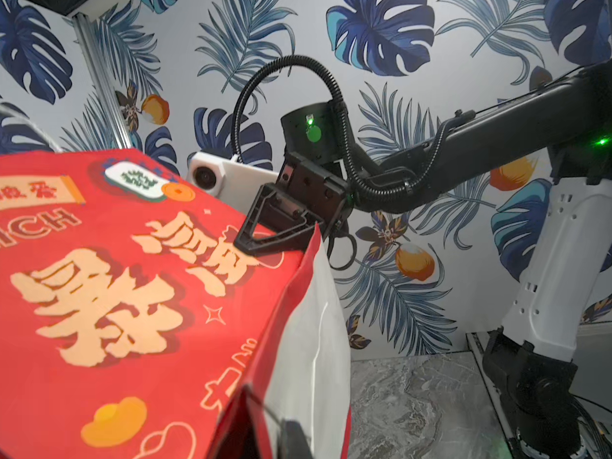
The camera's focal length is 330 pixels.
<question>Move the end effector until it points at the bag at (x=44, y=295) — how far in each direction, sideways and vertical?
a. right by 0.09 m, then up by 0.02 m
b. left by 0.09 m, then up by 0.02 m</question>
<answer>b. left by 0.09 m, then up by 0.02 m</answer>
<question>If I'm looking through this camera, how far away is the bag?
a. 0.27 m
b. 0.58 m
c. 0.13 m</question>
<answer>c. 0.13 m</answer>
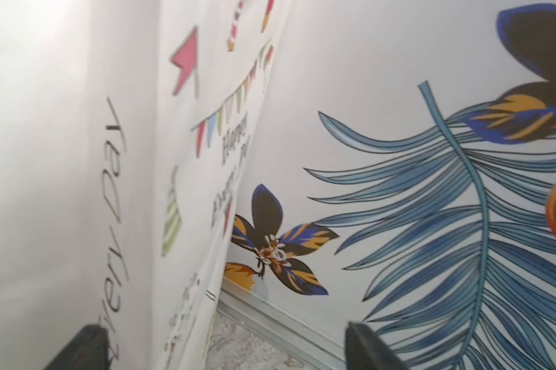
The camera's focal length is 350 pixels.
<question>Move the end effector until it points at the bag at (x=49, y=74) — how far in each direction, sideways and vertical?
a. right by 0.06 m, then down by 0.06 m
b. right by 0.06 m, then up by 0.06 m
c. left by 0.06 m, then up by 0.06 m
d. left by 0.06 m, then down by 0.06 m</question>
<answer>c. left by 0.06 m, then up by 0.06 m</answer>
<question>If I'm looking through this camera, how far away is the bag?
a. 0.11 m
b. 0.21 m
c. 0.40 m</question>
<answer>a. 0.11 m</answer>
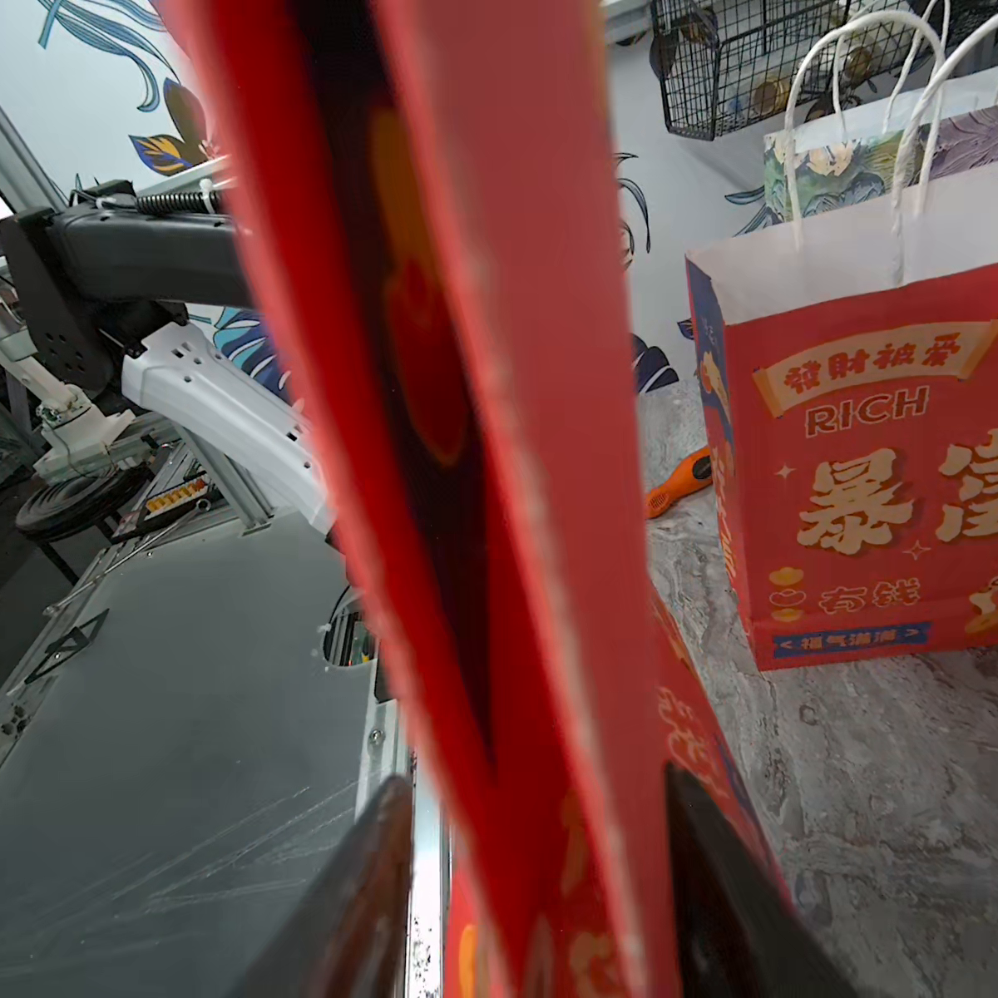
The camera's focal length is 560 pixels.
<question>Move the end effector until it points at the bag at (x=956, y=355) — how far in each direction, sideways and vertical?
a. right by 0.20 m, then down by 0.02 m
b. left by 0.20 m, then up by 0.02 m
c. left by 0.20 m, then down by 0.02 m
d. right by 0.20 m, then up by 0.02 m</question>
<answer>d. right by 0.20 m, then up by 0.02 m</answer>
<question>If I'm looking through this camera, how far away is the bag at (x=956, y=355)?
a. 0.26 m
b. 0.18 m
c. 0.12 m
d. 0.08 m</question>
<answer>a. 0.26 m</answer>
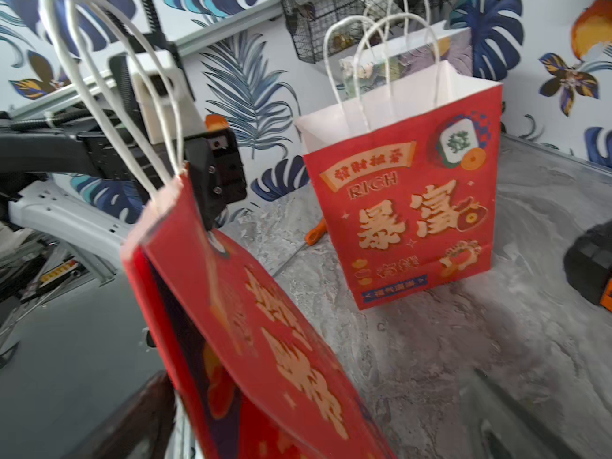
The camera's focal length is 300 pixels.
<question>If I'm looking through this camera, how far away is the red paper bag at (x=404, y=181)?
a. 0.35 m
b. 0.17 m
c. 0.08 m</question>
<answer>a. 0.35 m</answer>
